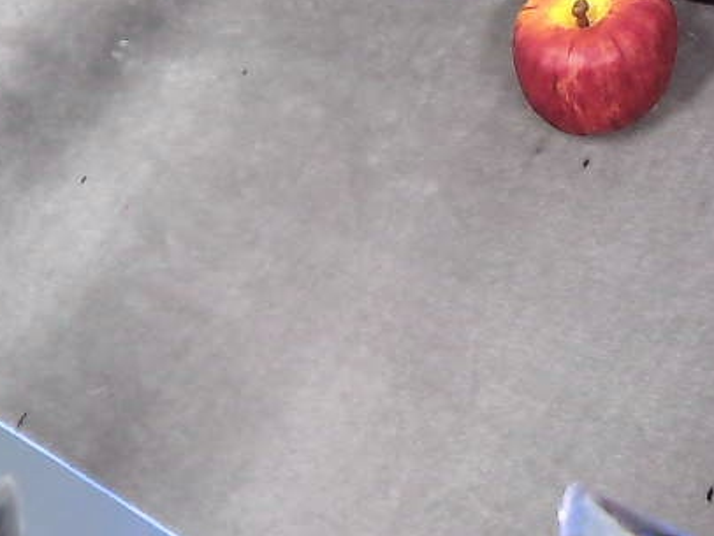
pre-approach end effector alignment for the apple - Right by 5.0 inches; up by 3.2 inches.
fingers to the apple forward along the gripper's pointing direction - 9.9 inches.
